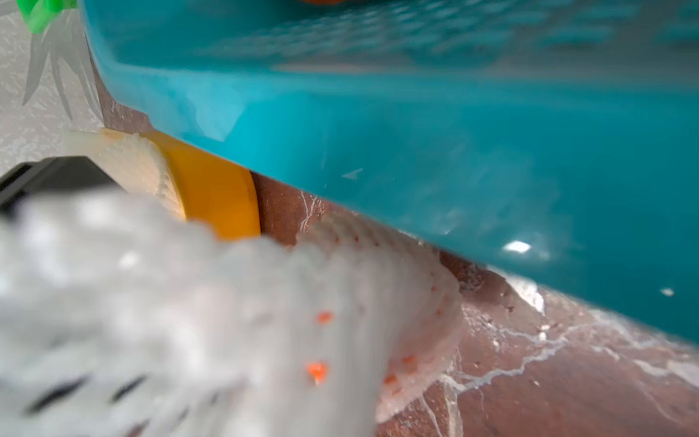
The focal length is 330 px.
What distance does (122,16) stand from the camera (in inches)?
4.46

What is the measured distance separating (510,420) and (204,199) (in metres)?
0.200

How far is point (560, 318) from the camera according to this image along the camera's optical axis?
0.134m

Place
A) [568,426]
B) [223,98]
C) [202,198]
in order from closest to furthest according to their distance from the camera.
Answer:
[223,98] < [568,426] < [202,198]

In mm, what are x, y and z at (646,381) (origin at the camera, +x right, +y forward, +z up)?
(96, 122, -50)

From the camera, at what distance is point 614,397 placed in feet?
0.425

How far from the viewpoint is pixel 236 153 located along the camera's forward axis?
62 millimetres

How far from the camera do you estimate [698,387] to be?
11.4 cm

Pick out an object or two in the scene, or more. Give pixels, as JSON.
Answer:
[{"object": "blurred net", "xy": [156, 323]}]

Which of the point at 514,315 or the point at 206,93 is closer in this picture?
the point at 206,93

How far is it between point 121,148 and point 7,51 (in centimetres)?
58.0

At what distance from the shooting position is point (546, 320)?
138 millimetres

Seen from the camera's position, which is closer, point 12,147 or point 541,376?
point 541,376

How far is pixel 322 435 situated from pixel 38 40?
77.8 cm

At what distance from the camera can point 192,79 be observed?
6.5 centimetres

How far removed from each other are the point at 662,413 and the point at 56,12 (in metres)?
0.384

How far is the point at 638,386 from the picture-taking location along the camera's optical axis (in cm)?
12.4

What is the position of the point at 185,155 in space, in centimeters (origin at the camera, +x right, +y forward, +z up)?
(-11.4, 21.6, 4.1)
